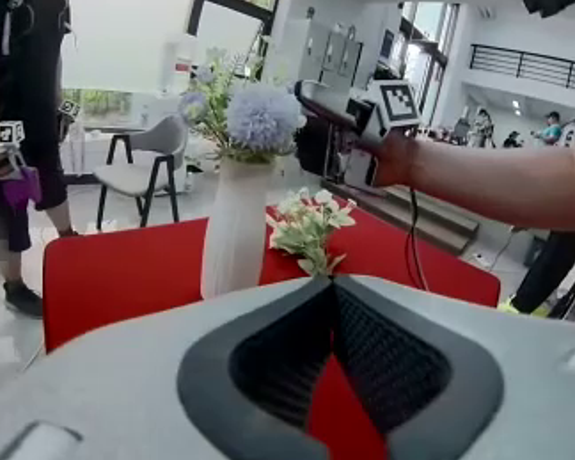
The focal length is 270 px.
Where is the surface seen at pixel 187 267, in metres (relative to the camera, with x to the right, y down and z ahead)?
(-0.186, 0.074, 0.518)

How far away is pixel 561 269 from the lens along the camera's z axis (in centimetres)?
115.0

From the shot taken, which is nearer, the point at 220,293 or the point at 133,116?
the point at 220,293

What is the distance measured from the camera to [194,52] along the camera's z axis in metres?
1.852

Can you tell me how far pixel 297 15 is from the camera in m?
2.364

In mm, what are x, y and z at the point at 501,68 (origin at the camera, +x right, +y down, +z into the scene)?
(3725, -2600, 3143)

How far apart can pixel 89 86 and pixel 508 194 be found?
10.044 ft

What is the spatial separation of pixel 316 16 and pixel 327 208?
3098mm

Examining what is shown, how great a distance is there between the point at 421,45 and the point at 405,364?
464.3 centimetres

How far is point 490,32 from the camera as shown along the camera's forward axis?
3.016 metres

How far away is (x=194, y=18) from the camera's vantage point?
6.897 feet

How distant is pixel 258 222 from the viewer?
1.230ft

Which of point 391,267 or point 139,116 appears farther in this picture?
point 139,116

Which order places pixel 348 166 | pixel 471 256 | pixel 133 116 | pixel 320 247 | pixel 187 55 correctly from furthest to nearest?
pixel 133 116 > pixel 471 256 > pixel 187 55 > pixel 320 247 > pixel 348 166

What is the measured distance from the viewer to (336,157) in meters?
0.330

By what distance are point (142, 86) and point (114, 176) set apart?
1.491 m

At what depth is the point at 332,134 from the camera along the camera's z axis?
1.034 feet

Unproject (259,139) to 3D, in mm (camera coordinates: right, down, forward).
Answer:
(-26, -77, 225)

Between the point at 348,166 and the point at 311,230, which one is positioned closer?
the point at 348,166

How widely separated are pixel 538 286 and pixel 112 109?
150.62 inches

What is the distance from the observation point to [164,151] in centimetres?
173.2

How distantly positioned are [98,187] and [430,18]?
4977mm

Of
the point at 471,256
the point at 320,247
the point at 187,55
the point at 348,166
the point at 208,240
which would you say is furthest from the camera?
the point at 471,256
